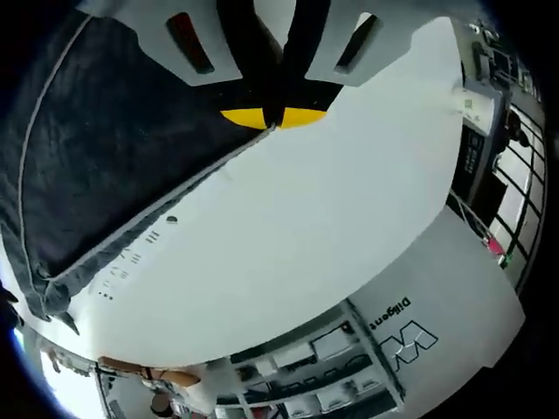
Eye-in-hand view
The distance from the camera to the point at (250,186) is 0.15 m.
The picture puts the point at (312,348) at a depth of 1.48 m.
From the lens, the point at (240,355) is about 1.95 m away.
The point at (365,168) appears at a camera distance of 0.19 m.
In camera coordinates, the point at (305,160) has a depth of 0.15 m.
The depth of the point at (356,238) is 0.28 m.
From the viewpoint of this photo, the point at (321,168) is 0.16 m away.
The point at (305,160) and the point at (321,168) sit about 0.02 m from each other.
